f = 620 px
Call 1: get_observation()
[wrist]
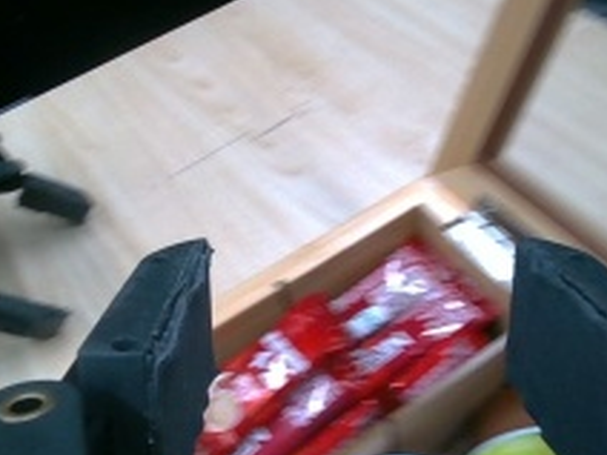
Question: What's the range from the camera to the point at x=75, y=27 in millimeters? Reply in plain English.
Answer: 1133 millimeters.

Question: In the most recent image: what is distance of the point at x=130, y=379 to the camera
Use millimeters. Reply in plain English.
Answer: Close to 69 millimeters.

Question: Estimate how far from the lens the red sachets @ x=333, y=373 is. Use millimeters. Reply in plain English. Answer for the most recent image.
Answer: It's about 216 millimeters away.

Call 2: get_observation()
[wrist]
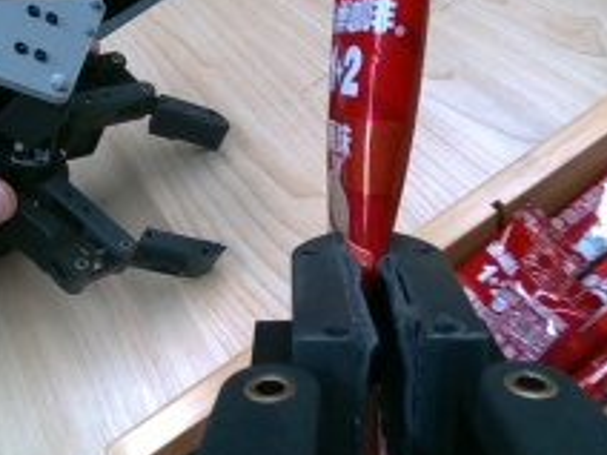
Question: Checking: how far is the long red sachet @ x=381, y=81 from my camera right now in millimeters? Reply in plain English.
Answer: Somewhere near 99 millimeters.

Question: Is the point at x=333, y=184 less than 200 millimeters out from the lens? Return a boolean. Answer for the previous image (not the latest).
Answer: False

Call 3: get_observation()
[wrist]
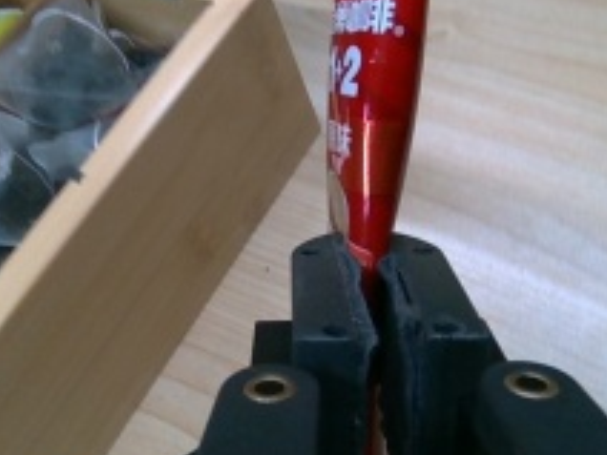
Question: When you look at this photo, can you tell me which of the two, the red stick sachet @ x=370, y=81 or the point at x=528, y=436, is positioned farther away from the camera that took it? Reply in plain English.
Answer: The red stick sachet @ x=370, y=81 is further.

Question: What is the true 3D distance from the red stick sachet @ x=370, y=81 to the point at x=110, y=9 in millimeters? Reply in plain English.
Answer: roughly 157 millimeters

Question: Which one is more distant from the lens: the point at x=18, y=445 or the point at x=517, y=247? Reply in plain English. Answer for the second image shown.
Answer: The point at x=18, y=445, I'd say.

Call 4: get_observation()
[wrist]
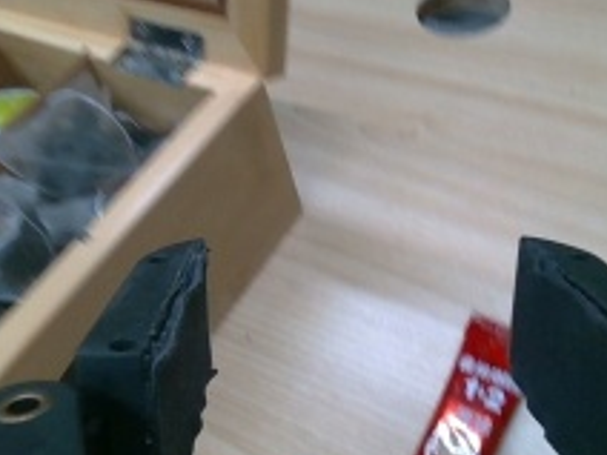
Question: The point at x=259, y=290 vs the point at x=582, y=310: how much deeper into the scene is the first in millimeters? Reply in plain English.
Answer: Roughly 172 millimeters farther from the camera.

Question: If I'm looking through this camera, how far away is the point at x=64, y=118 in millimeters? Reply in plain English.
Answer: The depth is 224 millimeters.

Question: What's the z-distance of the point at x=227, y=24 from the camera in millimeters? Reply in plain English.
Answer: Approximately 218 millimeters.

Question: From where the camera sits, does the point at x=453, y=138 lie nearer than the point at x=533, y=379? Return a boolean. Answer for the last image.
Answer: False

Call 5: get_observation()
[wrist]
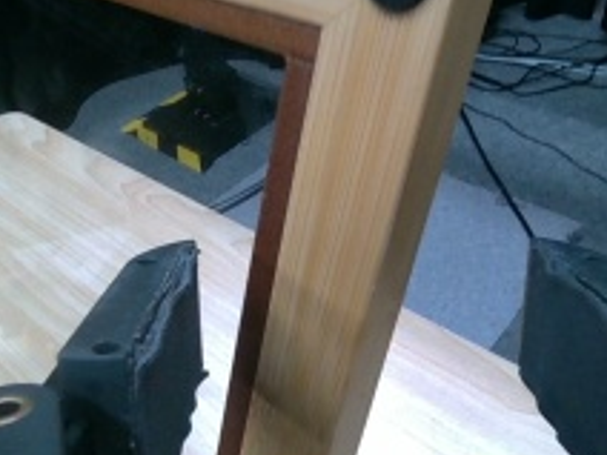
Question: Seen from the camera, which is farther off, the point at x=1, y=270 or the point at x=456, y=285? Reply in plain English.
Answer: The more distant is the point at x=456, y=285.

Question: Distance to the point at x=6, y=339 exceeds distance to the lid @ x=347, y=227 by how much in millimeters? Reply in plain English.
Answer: The gap is 108 millimeters.

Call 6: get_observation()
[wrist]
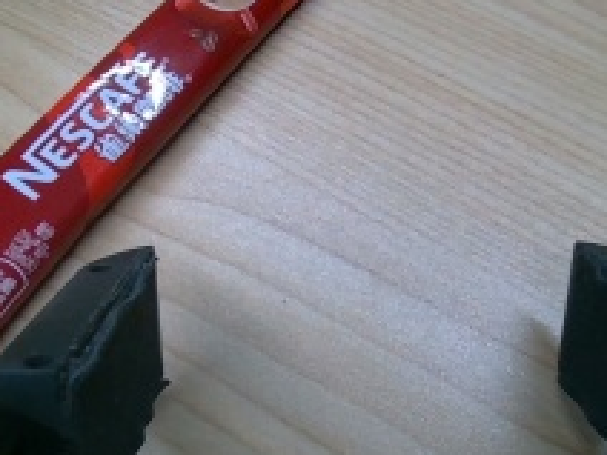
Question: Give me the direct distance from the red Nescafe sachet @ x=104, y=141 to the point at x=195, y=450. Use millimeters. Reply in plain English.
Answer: Roughly 60 millimeters.

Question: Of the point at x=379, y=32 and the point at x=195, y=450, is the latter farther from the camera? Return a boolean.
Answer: False

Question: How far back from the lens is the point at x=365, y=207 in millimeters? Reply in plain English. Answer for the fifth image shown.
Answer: Estimated at 90 millimeters.

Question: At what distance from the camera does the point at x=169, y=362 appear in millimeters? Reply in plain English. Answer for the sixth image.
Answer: 109 millimeters, roughly.

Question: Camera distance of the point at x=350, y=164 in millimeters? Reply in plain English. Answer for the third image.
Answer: Looks like 106 millimeters.

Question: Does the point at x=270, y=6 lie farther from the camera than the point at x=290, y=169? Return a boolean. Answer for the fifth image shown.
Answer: False

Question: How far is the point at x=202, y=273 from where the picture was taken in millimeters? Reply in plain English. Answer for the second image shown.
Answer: Looks like 303 millimeters.

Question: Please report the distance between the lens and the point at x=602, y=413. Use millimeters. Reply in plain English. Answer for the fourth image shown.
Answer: 74 millimeters, roughly.

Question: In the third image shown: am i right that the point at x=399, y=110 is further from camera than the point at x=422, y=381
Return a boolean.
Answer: True

